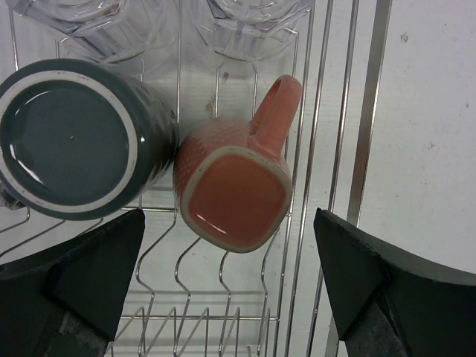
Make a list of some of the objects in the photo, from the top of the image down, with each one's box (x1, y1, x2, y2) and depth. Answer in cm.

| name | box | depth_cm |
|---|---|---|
| metal dish rack | [0, 0, 392, 357] | 29.7 |
| clear drinking glass | [184, 0, 313, 62] | 14.0 |
| clear drinking glass | [6, 0, 178, 63] | 14.4 |
| dark green mug | [0, 60, 178, 220] | 14.5 |
| pink mug | [173, 76, 302, 253] | 13.8 |
| clear drinking glass | [0, 181, 25, 210] | 17.7 |

